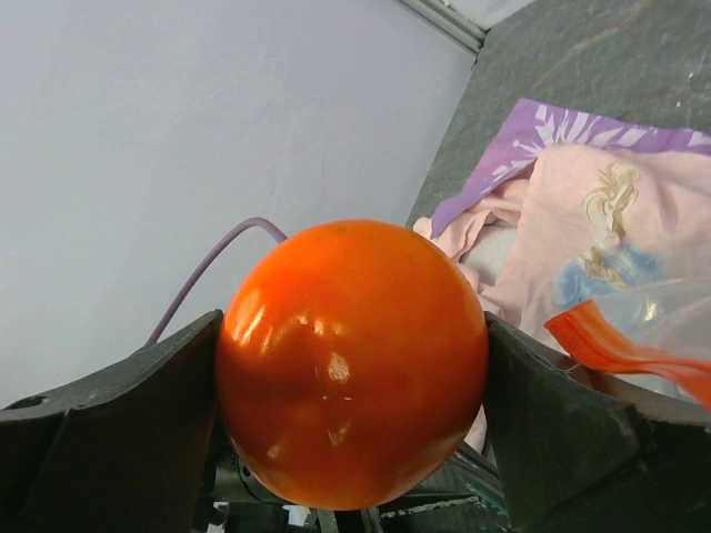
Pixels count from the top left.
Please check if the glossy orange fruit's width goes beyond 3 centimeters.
Yes.

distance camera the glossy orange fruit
Approximately 10.0 centimeters.

